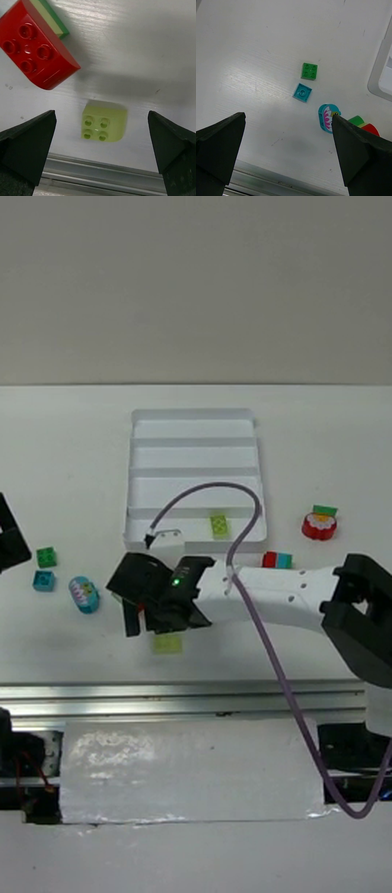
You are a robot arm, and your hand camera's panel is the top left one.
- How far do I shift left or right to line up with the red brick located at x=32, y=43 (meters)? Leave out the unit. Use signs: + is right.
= -0.043
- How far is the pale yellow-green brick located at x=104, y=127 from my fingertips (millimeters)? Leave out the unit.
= 25
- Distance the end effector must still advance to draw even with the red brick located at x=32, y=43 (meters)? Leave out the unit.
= 0.013
